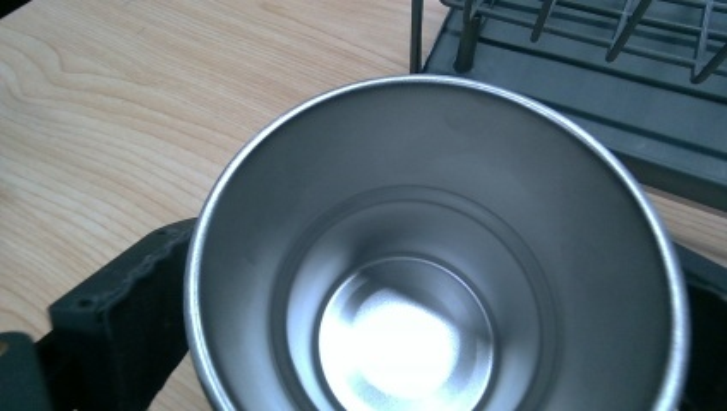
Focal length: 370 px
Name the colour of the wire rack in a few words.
Dark grey or black

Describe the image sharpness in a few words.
Slightly soft and grainy

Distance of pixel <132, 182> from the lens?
17.7 centimetres

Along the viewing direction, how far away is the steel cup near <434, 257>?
10.0 centimetres

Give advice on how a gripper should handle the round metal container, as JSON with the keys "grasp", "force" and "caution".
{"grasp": "hold it by opposite sides of the outer wall", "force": "firm but moderate", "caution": "smooth metal can slip, so keep it level and avoid knocking the rack"}

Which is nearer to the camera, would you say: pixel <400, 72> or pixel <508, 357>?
pixel <508, 357>

